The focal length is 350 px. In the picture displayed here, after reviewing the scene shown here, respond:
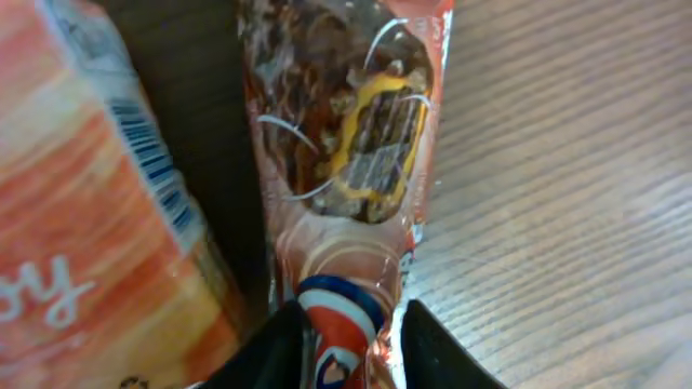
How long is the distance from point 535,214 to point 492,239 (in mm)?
16

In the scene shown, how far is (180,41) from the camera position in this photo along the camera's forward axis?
0.252 feet

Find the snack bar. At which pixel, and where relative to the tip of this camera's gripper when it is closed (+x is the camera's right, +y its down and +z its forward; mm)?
(357, 162), offset (3, -40, -25)

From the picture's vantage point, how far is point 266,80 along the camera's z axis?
0.230 feet

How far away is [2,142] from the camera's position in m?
0.05

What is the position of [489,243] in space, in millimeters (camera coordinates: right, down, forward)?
(44, 15, 109)

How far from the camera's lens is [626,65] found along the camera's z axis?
0.348 feet

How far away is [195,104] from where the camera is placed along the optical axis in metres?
0.08

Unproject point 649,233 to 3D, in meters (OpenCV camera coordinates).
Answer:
(0.107, 0.014, 0.124)

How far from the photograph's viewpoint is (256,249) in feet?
0.30

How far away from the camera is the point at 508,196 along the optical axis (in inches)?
4.18

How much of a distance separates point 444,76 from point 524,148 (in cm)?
3.4

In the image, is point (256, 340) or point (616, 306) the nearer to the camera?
point (256, 340)

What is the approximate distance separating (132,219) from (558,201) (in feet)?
0.38

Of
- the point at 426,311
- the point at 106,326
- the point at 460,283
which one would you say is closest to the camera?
the point at 106,326

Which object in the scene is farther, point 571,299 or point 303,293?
point 571,299

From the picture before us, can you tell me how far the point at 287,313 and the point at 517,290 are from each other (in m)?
0.08

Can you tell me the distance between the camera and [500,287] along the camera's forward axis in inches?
4.47

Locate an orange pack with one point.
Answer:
(97,249)
